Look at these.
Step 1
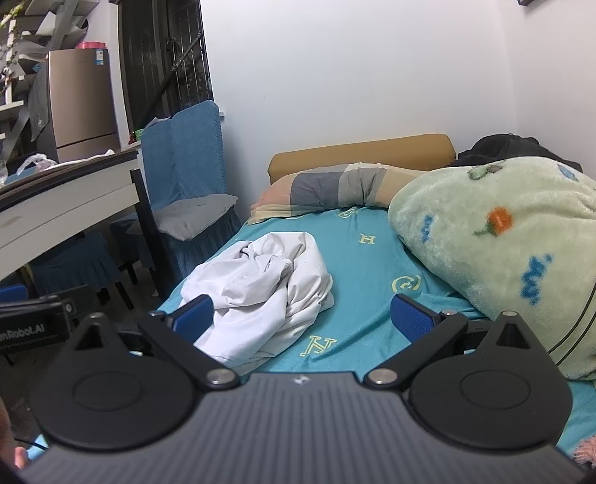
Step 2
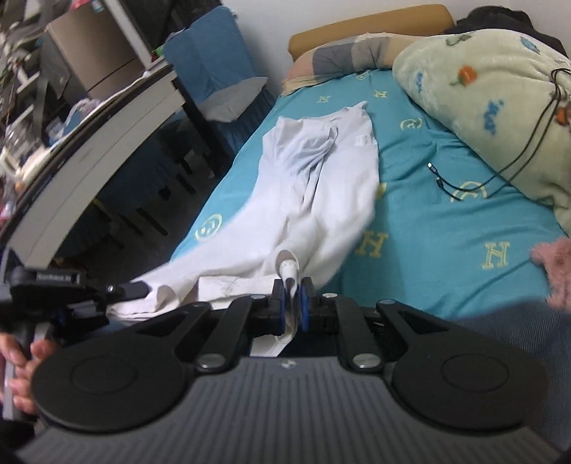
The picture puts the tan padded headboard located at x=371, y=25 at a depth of 36.4 in.
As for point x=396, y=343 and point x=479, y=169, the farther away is point x=479, y=169.
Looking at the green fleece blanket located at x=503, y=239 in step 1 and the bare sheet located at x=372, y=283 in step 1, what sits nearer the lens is the green fleece blanket.
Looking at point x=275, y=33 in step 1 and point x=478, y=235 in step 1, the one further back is point x=275, y=33 in step 1.
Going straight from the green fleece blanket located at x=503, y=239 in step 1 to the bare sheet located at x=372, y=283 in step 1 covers 10.3 in.
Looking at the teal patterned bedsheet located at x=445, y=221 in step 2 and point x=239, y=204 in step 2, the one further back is point x=239, y=204 in step 2.
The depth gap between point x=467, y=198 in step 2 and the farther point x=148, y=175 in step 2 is 34.8 in.
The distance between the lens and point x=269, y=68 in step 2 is 55.5 in.
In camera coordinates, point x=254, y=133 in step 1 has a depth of 53.0 in.
